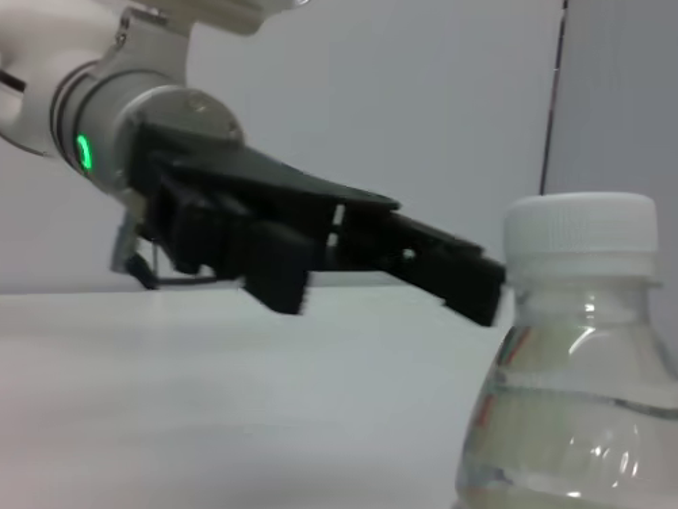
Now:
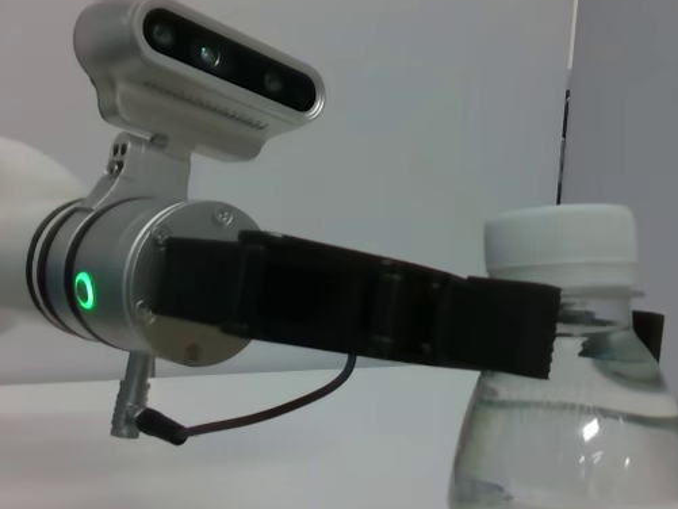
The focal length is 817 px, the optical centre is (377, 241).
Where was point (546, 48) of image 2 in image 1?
out of view
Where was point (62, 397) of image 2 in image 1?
[78, 299]
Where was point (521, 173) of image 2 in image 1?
[520, 95]
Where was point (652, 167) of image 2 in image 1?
[644, 96]
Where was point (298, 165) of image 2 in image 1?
[300, 84]
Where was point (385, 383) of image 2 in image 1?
[378, 294]
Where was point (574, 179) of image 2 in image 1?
[571, 102]
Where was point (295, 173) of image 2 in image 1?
[297, 92]
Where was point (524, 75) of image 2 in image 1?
out of view
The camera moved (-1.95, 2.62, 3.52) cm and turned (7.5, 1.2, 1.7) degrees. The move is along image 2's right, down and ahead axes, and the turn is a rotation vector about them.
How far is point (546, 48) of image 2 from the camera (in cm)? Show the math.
Match in image 1: out of view, so can't triangulate
Estimated depth ≈ 82.1 cm
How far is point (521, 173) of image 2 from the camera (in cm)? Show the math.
Match in image 1: (520, 95)
Lens distortion: small
With the camera's turn undone = (520, 95) rotated by (-7.5, -1.2, -1.7) degrees = (498, 200)
Shift in y = 200 - 173 = 27 px
Pixels from centre = 200 - 241 = -41 px
Depth = (focal length * move down - pixels from centre * move ahead) / shift = (817 * 2.62 - (-41) * 3.52) / 27 = (2140.54 - (-144.32)) / 27 = 2284.86 / 27 = 84.6 cm
